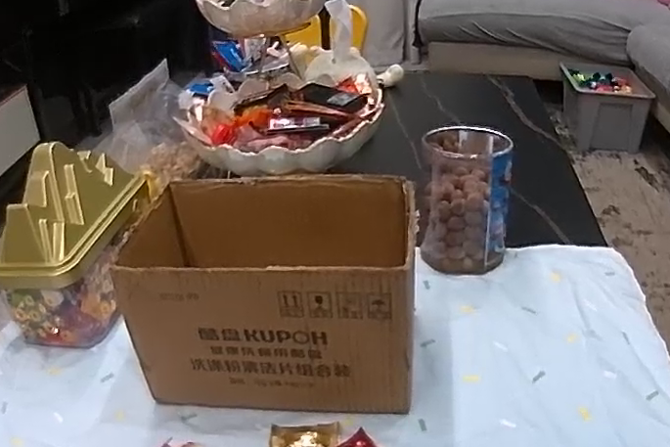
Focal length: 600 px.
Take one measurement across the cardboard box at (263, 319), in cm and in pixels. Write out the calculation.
Actual size ≈ 21.1 cm
Edges: (263, 177), (263, 409)
Apparent size = 409 - 177 = 232 px
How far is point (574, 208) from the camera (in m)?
0.788
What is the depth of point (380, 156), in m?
0.923
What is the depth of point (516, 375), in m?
0.543
